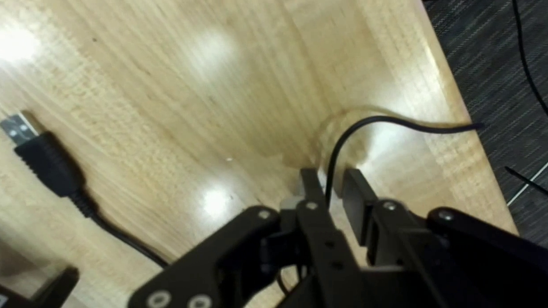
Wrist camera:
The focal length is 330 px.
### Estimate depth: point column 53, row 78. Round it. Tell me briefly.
Looking through the camera, point column 53, row 78 is about 6 inches away.

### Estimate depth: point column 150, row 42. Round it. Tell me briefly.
Looking through the camera, point column 150, row 42 is about 5 inches away.

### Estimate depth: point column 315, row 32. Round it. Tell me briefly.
Looking through the camera, point column 315, row 32 is about 6 inches away.

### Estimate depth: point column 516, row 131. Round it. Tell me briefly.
Looking through the camera, point column 516, row 131 is about 51 inches away.

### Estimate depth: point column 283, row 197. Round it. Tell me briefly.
Looking through the camera, point column 283, row 197 is about 7 inches away.

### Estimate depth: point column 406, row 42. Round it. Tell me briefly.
Looking through the camera, point column 406, row 42 is about 6 inches away.

